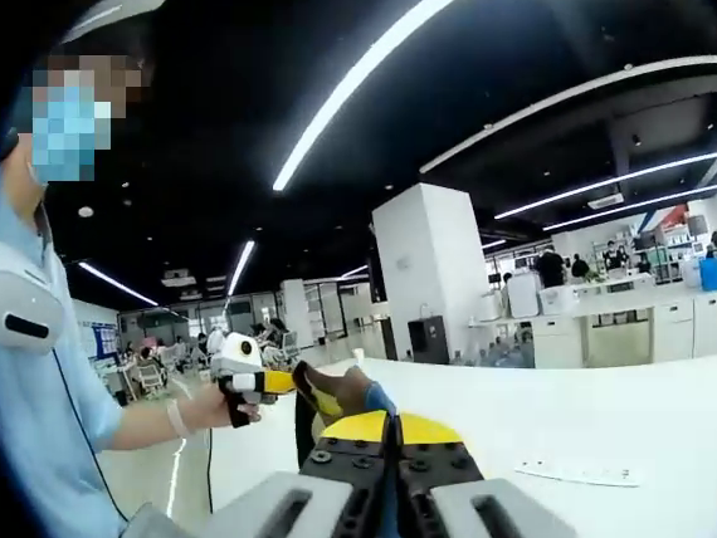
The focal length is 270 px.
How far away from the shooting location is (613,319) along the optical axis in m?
2.713

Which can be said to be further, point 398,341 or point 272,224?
point 272,224

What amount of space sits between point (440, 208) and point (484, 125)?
1.145m

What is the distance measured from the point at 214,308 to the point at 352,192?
425.1 centimetres

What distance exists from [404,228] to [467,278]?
97.0 cm

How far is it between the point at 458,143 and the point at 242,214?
283.2 centimetres

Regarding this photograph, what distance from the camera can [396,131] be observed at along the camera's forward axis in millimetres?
2258

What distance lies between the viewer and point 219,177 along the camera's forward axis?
2.467 m

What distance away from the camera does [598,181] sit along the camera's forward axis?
290.3 cm

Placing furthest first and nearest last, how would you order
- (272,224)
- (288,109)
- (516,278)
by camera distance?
(272,224)
(516,278)
(288,109)

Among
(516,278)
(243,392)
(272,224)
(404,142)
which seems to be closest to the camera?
(243,392)

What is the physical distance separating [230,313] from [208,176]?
3786 millimetres

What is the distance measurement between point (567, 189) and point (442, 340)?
3565mm

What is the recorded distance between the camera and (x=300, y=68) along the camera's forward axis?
4.612 feet

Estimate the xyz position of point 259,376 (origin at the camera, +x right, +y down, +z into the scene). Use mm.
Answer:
(-124, 129, 293)

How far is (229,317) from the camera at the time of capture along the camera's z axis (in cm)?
535.7

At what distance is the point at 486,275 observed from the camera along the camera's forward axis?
10.327 feet

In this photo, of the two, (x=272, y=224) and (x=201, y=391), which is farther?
(x=272, y=224)

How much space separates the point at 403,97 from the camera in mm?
1813

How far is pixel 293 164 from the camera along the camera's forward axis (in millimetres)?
2227

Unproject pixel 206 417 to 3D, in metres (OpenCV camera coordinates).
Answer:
(-0.240, 0.218, 0.312)

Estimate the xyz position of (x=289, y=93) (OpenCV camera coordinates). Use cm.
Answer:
(-54.3, -130.9, 162.9)

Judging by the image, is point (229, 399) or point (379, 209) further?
point (379, 209)
